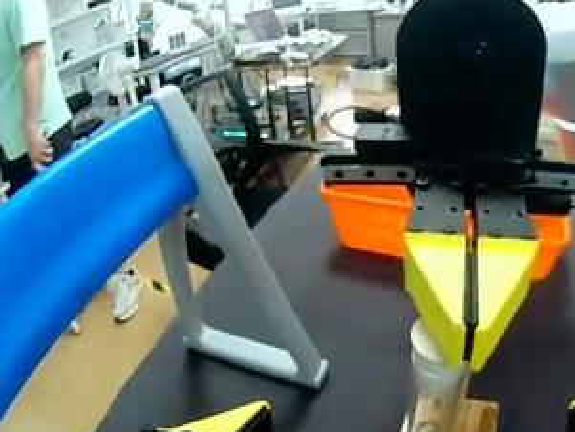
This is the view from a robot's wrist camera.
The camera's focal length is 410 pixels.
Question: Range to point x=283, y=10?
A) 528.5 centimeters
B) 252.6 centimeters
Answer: A) 528.5 centimeters

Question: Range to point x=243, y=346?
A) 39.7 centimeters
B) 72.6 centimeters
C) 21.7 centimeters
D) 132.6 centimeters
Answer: A) 39.7 centimeters

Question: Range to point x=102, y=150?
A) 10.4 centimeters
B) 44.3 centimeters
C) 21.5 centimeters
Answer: C) 21.5 centimeters

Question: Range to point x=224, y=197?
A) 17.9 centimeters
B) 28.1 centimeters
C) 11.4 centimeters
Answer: B) 28.1 centimeters

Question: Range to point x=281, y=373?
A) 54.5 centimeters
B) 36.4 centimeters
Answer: B) 36.4 centimeters

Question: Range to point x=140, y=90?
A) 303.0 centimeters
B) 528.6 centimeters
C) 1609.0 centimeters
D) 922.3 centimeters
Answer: A) 303.0 centimeters

